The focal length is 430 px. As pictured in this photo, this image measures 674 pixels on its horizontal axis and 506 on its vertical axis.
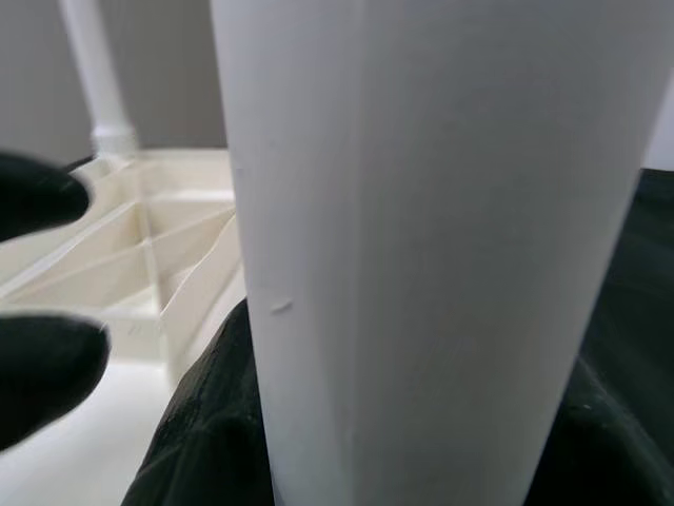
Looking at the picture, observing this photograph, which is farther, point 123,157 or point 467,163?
point 123,157

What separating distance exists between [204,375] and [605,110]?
62 mm

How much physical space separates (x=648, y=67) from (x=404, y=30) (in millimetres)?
27

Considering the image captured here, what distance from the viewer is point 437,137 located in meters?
0.044

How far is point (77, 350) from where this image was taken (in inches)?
3.59

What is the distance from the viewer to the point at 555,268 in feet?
0.172

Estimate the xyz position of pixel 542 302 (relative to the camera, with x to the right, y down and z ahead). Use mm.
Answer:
(26, 7, 54)

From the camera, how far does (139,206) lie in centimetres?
46.2

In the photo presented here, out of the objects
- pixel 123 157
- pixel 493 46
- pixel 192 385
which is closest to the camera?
pixel 493 46

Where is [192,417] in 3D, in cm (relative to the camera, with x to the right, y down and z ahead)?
(-2.0, 2.4, 5.8)

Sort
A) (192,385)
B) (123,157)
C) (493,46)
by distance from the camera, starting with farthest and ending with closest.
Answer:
(123,157), (192,385), (493,46)

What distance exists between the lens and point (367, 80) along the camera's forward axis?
43 millimetres

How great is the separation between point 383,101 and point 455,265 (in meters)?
0.020

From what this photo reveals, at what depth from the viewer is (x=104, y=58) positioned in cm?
44.0

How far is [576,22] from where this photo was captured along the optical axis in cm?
4.1

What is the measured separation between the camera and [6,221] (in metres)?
0.114

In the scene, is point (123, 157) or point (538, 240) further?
point (123, 157)

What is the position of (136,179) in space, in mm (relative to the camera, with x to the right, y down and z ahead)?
(-222, -75, 469)

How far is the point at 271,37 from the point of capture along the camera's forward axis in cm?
4.6

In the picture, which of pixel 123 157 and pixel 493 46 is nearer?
pixel 493 46
